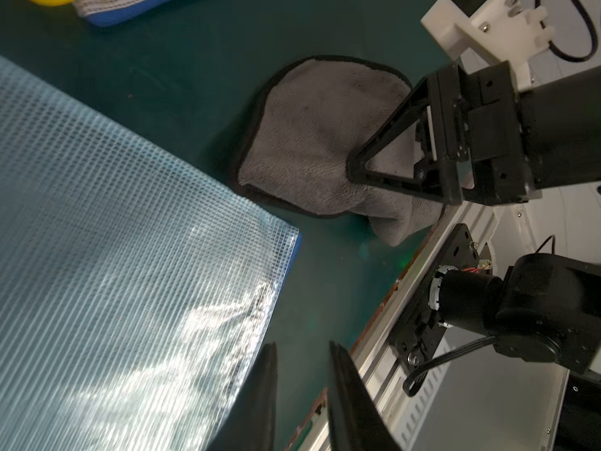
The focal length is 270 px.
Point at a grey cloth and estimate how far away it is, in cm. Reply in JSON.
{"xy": [333, 100], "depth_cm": 21.0}
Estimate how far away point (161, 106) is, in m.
0.176
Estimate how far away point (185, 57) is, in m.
0.185
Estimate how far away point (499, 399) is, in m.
0.439
